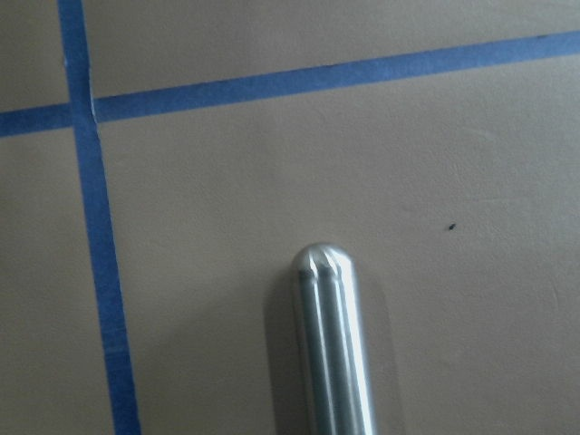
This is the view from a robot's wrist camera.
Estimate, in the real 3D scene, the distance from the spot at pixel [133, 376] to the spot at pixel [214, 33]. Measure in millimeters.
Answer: ~138 millimeters
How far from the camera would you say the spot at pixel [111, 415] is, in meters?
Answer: I'd estimate 0.161 meters.
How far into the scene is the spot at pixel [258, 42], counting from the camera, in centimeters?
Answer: It's 17.0 centimeters away.
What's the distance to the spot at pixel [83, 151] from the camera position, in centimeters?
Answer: Looks like 16.5 centimeters.
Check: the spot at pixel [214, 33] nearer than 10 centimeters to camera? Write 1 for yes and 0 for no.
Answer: 0
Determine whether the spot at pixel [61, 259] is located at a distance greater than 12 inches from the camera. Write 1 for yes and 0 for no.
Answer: 0
